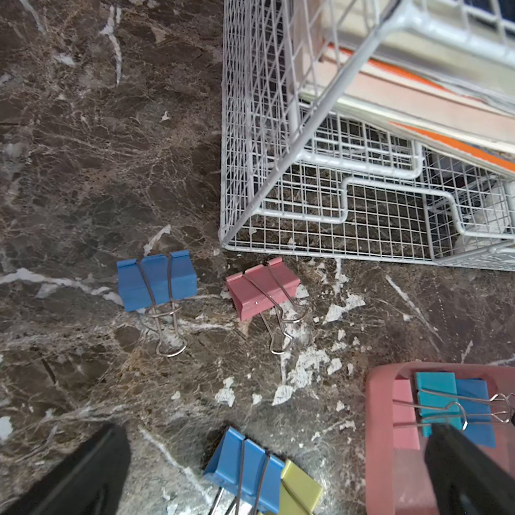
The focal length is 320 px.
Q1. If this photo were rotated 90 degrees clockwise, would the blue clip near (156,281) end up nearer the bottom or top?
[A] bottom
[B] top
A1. [B] top

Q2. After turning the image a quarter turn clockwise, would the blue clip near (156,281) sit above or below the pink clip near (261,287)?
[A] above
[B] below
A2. [A] above

